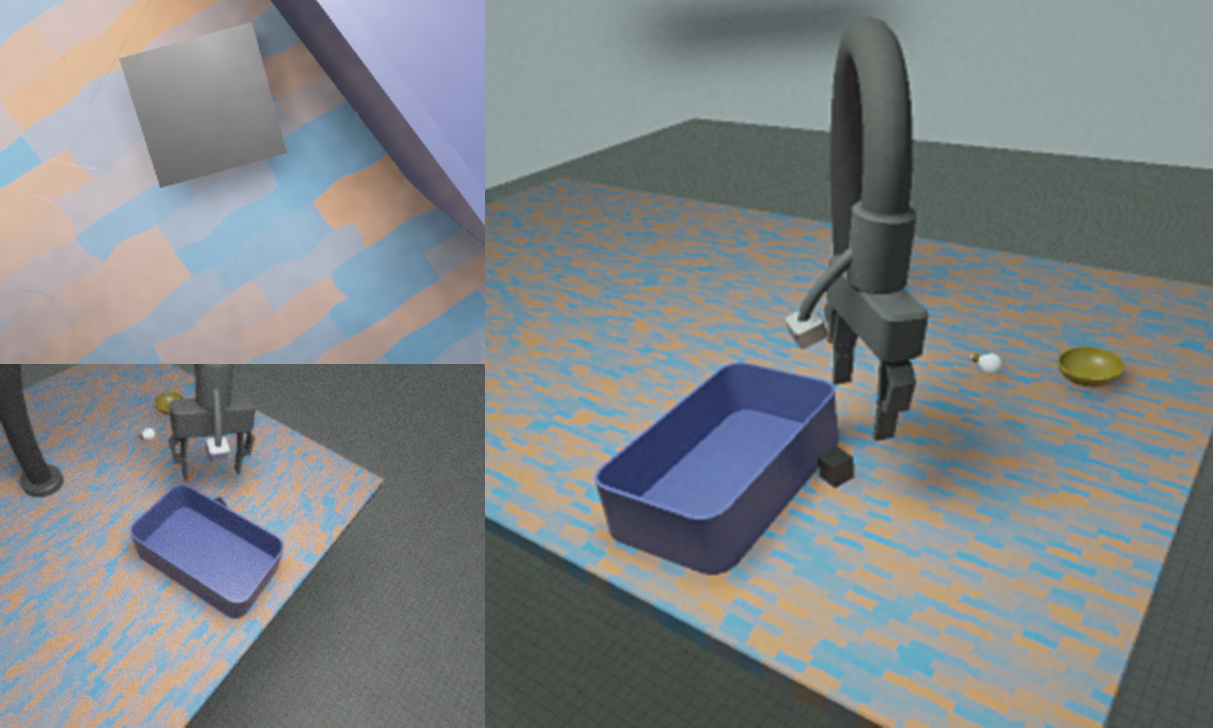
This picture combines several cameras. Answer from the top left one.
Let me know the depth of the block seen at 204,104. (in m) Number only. 0.157
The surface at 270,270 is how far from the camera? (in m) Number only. 0.197
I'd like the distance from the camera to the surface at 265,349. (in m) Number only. 0.202
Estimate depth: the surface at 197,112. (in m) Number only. 0.158
